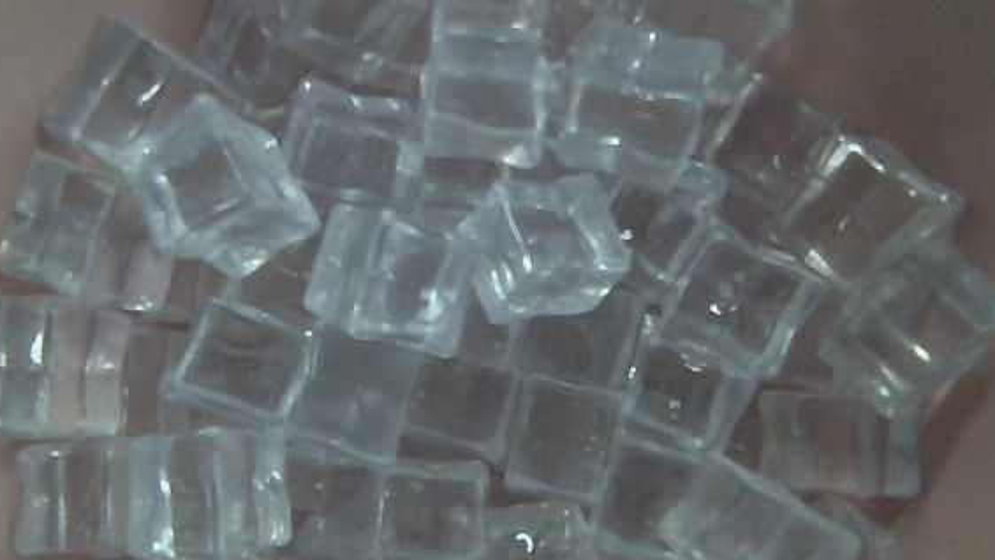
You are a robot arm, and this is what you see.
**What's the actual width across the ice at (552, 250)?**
0.026 m.

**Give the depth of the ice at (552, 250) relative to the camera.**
0.150 m.

